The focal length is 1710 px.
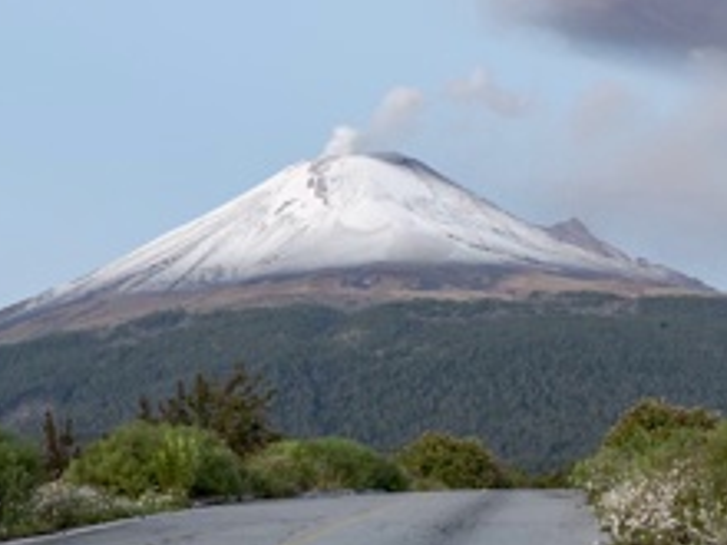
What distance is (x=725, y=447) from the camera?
20.2m

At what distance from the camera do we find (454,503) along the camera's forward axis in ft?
101

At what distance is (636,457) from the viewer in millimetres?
31254

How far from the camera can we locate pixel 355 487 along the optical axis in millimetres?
50690

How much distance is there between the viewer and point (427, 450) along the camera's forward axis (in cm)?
7609

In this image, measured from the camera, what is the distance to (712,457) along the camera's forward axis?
2024cm

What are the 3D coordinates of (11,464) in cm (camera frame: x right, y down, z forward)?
(-480, 261, 2323)

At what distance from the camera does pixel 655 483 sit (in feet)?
71.3

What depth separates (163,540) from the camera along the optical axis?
65.8 ft

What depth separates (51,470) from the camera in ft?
131
